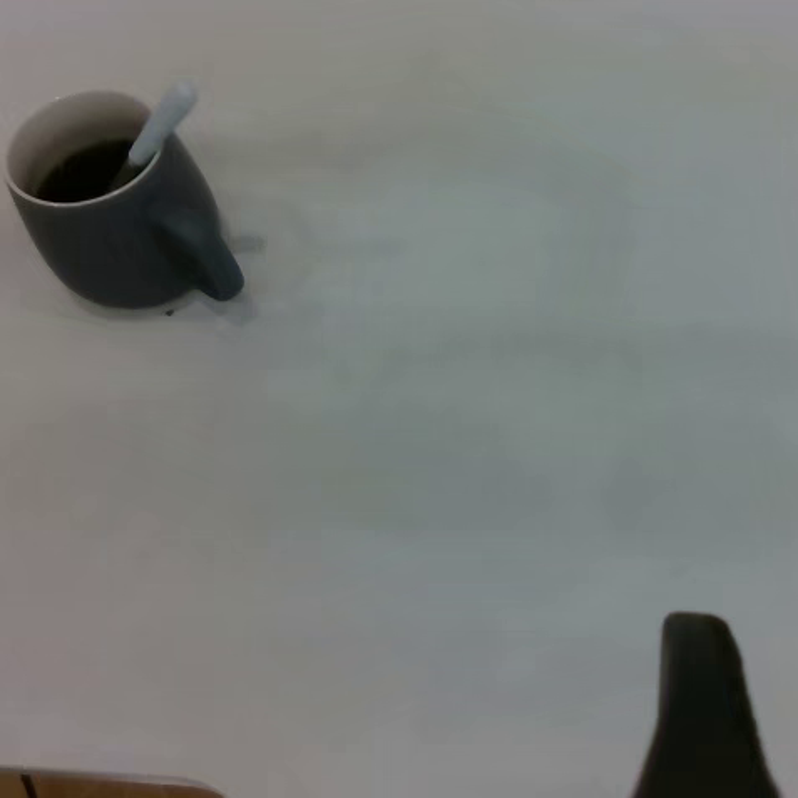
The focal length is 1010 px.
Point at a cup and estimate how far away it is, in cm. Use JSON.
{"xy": [111, 228], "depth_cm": 52.3}
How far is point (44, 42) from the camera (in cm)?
68.7
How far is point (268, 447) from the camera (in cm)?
53.4
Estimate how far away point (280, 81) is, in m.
0.67
